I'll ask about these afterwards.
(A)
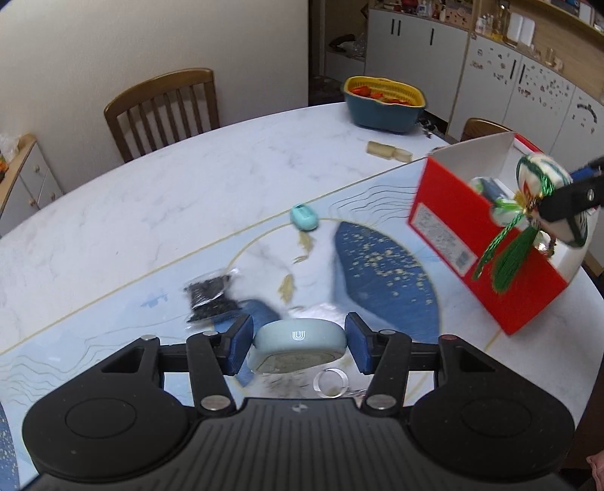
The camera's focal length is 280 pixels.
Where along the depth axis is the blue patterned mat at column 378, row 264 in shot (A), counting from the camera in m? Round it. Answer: 0.32
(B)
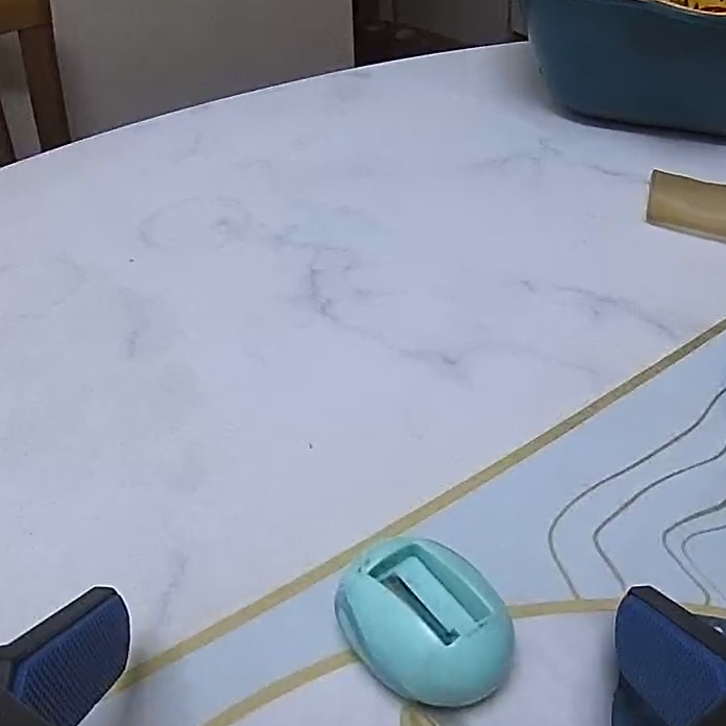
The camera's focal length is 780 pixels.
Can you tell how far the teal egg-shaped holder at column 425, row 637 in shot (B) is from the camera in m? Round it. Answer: 0.15
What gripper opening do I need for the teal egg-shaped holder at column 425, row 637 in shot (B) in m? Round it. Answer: 0.04
